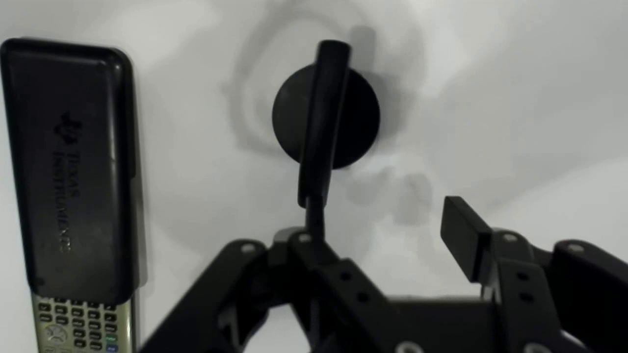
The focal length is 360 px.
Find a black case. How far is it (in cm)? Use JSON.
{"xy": [66, 80], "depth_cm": 23.6}
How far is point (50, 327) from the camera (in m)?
0.298
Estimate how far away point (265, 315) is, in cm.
11.7
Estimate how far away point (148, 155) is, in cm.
26.3
